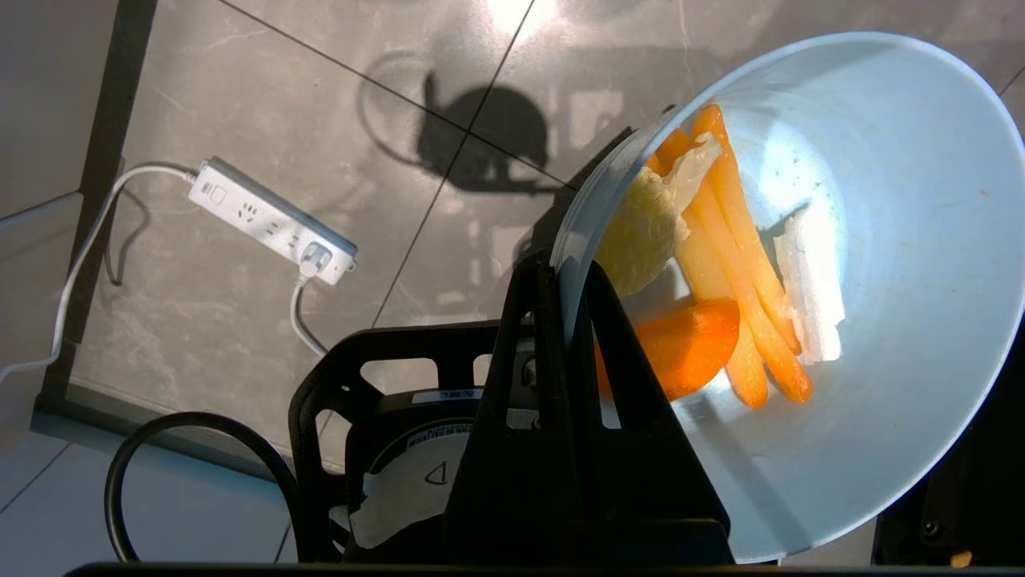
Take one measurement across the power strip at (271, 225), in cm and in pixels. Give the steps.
True span ≈ 6.3 cm
Endpoints: (261, 243), (287, 201)
Span in pixels = √((287 - 261)² + (243 - 201)²) = 49 px
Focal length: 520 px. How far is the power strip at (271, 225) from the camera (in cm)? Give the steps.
Distance = focal length · true span / span in pixels = 520 · 6.3 / 49 = 66.9 cm
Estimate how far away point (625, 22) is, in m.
0.618
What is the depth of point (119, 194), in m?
0.667
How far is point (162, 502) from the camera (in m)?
0.732
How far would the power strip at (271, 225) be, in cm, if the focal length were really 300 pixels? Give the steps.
Distance = focal length · true span / span in pixels = 300 · 6.3 / 49 = 38.6 cm
